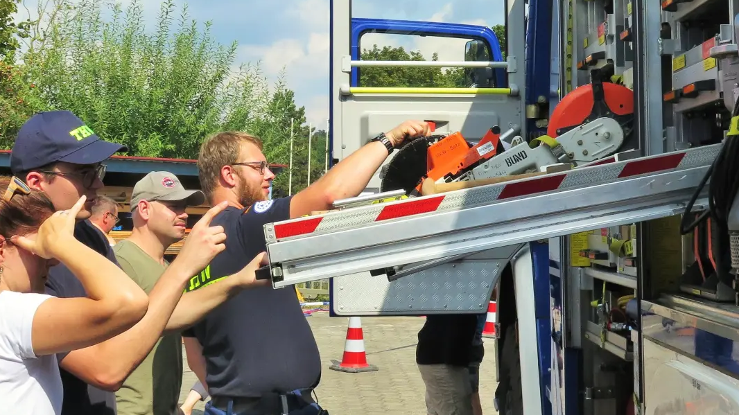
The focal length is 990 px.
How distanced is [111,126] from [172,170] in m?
7.35

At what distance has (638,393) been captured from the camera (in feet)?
10.2

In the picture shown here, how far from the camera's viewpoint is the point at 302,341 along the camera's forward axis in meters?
3.70

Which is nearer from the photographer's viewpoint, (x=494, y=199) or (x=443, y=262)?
(x=494, y=199)

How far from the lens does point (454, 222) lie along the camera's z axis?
8.43 ft

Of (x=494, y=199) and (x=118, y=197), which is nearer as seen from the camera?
(x=494, y=199)

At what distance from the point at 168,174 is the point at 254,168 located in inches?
41.3

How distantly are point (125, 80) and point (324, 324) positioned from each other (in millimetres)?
12492

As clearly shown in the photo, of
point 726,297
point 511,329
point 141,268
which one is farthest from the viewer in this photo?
point 511,329

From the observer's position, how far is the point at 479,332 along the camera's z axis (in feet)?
20.2

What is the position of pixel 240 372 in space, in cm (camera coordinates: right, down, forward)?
(-46, 60, 362)

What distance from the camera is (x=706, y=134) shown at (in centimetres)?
319

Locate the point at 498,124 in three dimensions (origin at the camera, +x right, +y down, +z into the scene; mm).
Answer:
(750, -483, 5687)

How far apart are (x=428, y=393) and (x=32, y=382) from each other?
4073 millimetres

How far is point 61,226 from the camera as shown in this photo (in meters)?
2.29

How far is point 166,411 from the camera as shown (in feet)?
13.4

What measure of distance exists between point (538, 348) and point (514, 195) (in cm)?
225

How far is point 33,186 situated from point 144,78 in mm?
24079

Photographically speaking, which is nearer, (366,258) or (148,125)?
(366,258)

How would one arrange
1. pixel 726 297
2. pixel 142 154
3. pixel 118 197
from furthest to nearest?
1. pixel 142 154
2. pixel 118 197
3. pixel 726 297

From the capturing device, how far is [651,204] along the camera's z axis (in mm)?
2589

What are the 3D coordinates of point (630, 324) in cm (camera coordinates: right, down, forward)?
(93, 42, 349)

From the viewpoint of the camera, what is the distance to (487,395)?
970 cm
